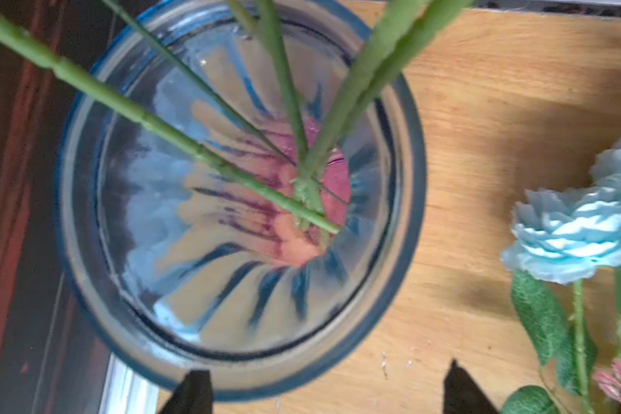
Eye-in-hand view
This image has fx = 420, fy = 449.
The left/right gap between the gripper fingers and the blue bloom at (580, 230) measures 14.0 centimetres to the right.
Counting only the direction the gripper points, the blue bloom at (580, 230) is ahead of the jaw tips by 12.0 centimetres.
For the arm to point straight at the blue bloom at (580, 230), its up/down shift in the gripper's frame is 4.9 centimetres down.
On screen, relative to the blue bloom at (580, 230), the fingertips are lower.
